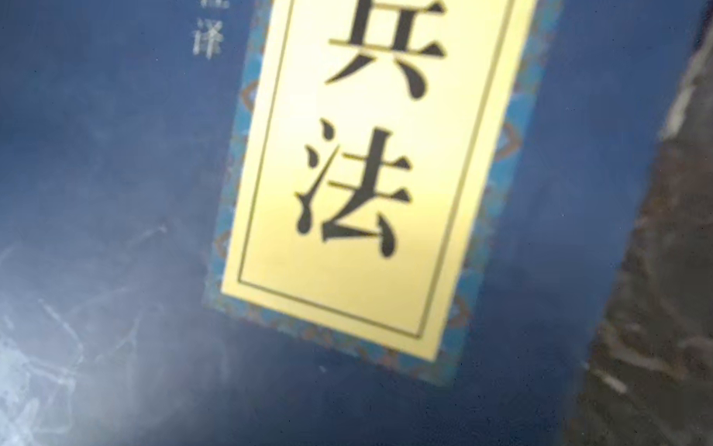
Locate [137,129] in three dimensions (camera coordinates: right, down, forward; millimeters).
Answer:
(-32, -13, 72)

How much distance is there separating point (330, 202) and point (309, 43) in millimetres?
19

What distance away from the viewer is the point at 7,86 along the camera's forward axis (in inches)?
3.00

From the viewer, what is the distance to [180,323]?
0.237 ft

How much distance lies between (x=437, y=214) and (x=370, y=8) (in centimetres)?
2.4

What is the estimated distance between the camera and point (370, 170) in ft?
0.219

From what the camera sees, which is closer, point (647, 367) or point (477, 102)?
point (477, 102)

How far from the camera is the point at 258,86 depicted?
69 millimetres

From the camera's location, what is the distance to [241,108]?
2.73 inches

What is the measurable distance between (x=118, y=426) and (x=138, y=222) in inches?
1.23

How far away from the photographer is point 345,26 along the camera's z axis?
0.219ft

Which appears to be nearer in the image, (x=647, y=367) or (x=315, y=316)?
(x=315, y=316)

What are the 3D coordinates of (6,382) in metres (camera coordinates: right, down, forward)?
(-0.061, 0.026, 0.078)

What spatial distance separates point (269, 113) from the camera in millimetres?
69

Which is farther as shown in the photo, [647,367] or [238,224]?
[647,367]

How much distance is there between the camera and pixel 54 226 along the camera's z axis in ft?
0.247

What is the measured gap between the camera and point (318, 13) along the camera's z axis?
0.221ft

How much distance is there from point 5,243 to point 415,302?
6.7cm

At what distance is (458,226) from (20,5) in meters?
0.073

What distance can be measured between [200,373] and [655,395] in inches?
2.68

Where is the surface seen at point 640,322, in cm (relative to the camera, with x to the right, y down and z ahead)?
(4.1, 1.4, 9.0)
